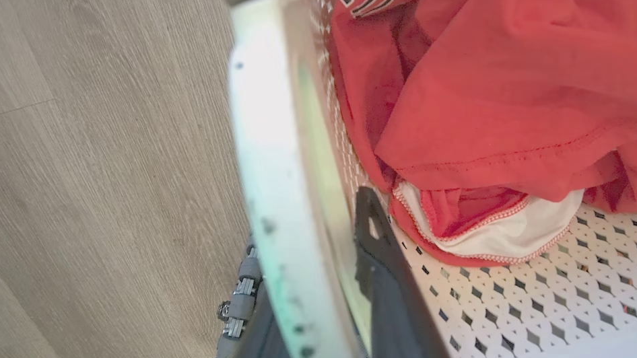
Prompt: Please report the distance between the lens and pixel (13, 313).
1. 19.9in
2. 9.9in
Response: 1. 19.9in

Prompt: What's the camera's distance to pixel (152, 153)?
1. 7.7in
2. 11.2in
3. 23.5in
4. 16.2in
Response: 4. 16.2in

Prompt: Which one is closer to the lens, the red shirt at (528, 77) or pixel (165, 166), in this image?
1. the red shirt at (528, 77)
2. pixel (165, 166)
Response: 1. the red shirt at (528, 77)

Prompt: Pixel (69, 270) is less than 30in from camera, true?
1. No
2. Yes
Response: 2. Yes

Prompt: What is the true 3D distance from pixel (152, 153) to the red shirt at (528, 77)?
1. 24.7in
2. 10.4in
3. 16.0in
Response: 3. 16.0in

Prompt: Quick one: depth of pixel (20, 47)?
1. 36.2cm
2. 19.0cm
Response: 1. 36.2cm

